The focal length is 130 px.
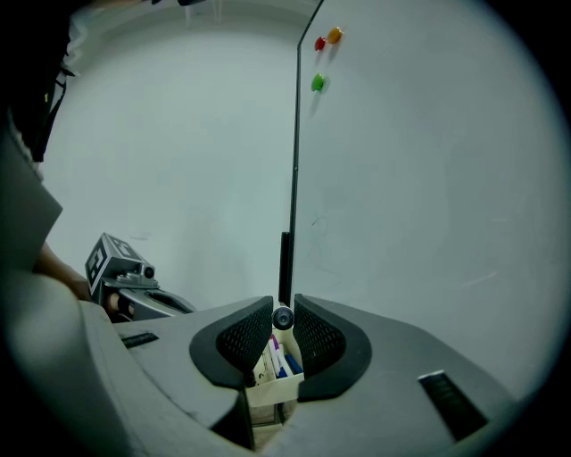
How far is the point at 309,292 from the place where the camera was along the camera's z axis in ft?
0.523

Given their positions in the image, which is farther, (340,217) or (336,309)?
(340,217)

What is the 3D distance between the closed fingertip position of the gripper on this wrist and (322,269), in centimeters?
5.4

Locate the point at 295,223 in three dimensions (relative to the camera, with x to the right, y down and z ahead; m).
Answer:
(0.015, -0.006, 0.215)

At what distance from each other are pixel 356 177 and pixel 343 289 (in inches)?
3.53

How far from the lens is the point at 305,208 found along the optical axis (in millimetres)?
182

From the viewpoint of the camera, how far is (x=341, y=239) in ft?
0.355

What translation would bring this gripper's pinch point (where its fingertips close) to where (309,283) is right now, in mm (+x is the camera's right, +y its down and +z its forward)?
(36, 18, 55)

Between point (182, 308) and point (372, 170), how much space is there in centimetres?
23.5

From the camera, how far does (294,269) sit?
21.0cm

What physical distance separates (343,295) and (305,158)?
0.592 feet

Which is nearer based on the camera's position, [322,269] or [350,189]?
[350,189]

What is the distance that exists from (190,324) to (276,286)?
22.2 cm

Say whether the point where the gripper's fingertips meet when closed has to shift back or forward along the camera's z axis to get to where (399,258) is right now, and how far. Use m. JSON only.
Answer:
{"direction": "back", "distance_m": 0.048}

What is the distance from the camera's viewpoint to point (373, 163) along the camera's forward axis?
7.5 centimetres

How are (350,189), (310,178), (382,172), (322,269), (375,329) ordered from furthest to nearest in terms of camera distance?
(310,178), (322,269), (350,189), (382,172), (375,329)

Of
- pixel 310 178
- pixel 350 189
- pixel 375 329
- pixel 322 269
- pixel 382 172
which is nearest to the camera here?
pixel 375 329

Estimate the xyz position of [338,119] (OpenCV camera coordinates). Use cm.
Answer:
(5.1, -10.5, 10.6)

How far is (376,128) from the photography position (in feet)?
0.221

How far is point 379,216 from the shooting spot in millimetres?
72

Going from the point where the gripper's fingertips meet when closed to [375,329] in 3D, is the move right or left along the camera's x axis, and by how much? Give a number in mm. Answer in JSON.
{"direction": "right", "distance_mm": 49}

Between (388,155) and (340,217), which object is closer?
(388,155)

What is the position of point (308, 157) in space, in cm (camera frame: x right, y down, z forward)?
(3.0, -9.7, 17.4)

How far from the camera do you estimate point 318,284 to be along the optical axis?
0.455 feet

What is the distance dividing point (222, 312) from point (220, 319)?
10 mm

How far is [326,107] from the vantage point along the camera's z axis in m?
0.122

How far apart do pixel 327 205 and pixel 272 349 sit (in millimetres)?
224
